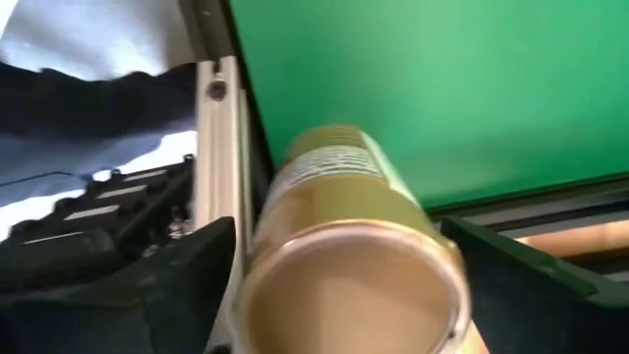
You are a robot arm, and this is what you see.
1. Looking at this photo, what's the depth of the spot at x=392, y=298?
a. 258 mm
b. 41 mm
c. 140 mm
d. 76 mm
d. 76 mm
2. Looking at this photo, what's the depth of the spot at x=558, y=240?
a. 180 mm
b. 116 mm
a. 180 mm
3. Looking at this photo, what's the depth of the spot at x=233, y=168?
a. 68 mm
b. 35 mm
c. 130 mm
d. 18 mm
c. 130 mm
